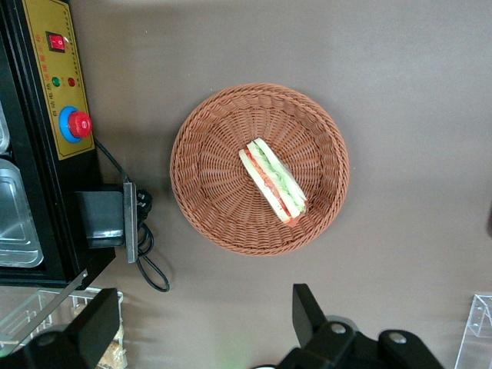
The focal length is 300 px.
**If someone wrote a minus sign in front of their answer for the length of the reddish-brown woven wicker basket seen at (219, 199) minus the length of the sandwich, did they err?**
yes

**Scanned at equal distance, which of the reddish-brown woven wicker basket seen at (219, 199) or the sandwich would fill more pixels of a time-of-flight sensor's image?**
the reddish-brown woven wicker basket

